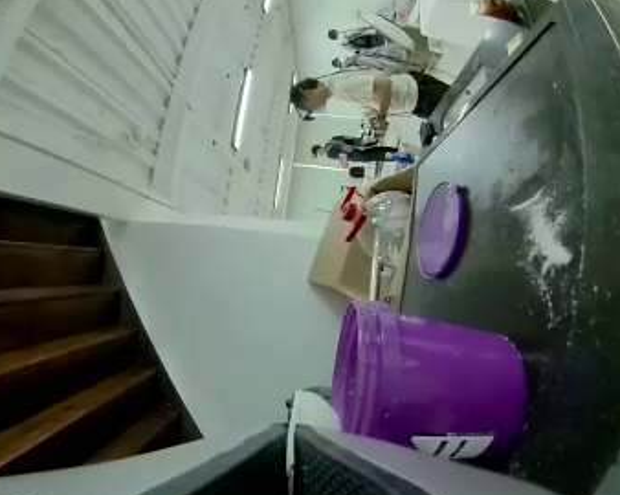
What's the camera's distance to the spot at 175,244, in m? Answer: 1.582
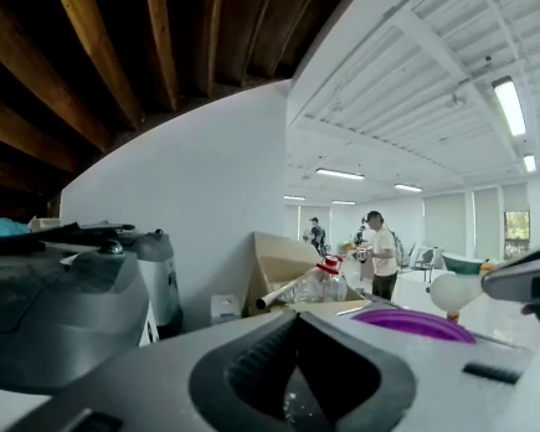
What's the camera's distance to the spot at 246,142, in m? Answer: 1.410
